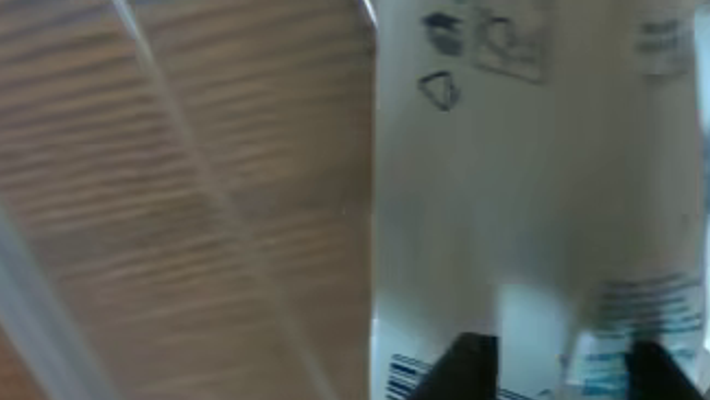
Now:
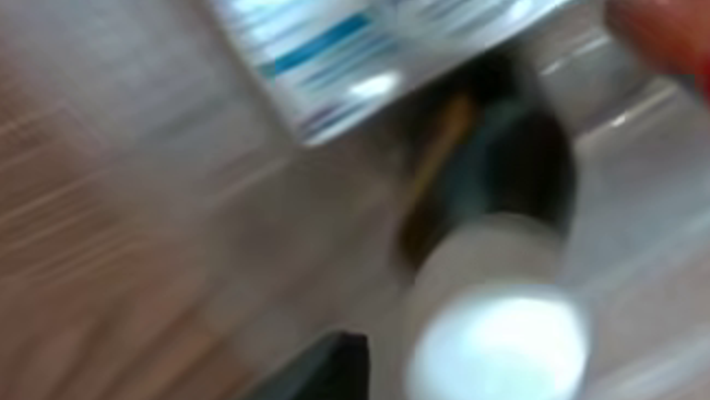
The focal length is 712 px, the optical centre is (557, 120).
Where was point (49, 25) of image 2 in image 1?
[225, 224]
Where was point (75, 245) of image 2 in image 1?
out of view
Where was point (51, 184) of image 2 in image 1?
[195, 365]
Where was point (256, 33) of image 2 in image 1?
hidden
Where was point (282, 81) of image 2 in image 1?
out of view
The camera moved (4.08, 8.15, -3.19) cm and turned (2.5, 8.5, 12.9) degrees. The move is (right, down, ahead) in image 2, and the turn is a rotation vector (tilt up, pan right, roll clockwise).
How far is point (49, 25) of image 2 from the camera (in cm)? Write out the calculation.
In image 1: (225, 224)
Lens distortion: too large to triangulate
Depth by eye ≈ 19.6 cm
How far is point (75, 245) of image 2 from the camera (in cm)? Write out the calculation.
In image 1: out of view, so can't triangulate
Depth by eye ≈ 21.6 cm
